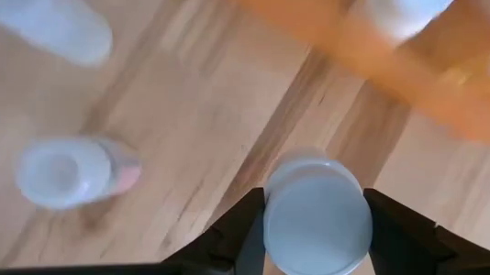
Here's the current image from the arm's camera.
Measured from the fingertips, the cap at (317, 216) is 2 cm away.
